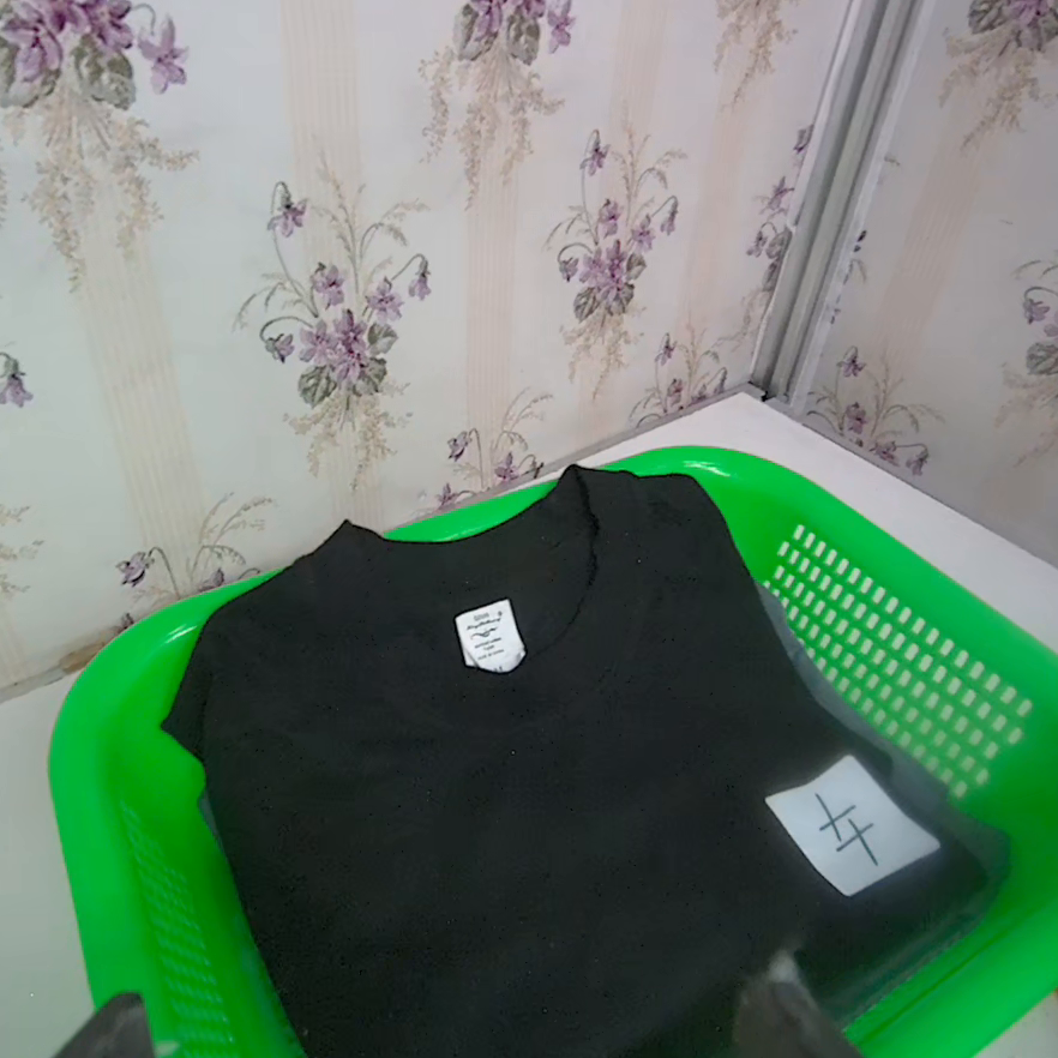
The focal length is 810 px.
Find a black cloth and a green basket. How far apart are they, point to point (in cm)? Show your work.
Black cloth: pixel (522, 872), depth ≈ 31.1 cm
Green basket: pixel (1041, 758), depth ≈ 32.9 cm
Offset in the image plane ≈ 21.7 cm
Depth offset = 32.9 - 31.1 = 1.8 cm
Distance = sqrt(offset in the image plane^2 + depth offset^2) = sqrt(21.7^2 + 1.8^2) = 21.8 cm
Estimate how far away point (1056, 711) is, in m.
0.322
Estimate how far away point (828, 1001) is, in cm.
29.1
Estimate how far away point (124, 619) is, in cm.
47.3
